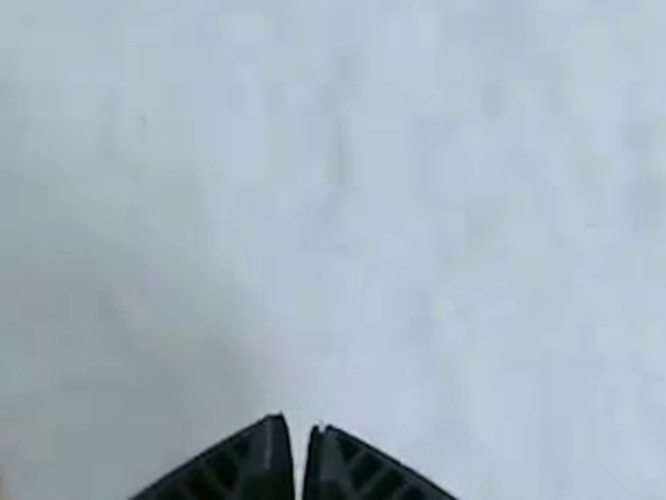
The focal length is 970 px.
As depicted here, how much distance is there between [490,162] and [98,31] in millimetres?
56

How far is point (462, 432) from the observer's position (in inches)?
5.51

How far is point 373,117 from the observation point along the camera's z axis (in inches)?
5.37

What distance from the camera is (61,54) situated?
0.442 feet

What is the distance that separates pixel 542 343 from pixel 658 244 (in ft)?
0.071

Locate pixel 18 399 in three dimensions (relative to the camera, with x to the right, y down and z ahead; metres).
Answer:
(-0.045, 0.021, 0.138)

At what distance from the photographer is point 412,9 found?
0.445 feet

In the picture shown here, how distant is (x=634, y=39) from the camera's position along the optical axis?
137 millimetres

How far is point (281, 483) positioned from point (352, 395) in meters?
0.021

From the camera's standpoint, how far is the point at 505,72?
0.448ft

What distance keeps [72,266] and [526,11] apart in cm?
7.2

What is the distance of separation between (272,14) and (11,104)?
37 millimetres

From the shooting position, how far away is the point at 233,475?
0.121 metres

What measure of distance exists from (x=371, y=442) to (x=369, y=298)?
21 mm

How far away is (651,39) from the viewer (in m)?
0.137

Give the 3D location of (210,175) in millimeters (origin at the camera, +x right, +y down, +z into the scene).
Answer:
(-17, -10, 136)

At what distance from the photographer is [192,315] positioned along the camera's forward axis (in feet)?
0.452

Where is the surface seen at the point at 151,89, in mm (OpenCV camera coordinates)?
(-25, -22, 135)
